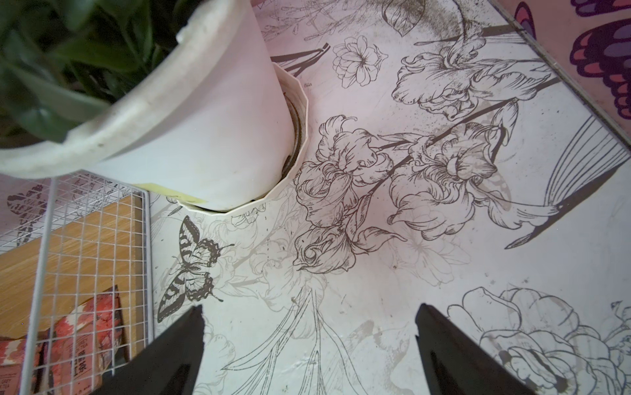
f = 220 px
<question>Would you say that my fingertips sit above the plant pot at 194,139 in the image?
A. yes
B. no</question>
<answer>B</answer>
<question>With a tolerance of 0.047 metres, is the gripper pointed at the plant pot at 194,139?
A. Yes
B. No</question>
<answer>B</answer>
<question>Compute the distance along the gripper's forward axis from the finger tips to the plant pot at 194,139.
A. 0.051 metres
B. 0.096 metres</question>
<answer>A</answer>
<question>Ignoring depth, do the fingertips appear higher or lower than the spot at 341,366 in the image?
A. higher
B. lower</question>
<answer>A</answer>
